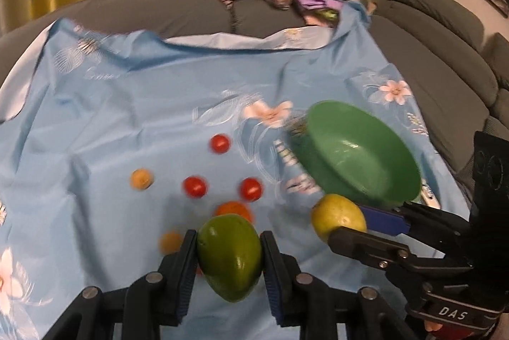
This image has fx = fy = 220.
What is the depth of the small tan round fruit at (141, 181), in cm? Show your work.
Actual span ≈ 2.6 cm
Endpoints: (141, 168), (141, 190)
Apparent span = 190 - 168 = 22 px
Depth = focal length × actual span / apparent span = 220 × 2.6 / 22 = 26.0 cm
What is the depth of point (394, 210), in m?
0.137
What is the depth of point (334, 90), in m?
0.533
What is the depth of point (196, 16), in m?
0.452
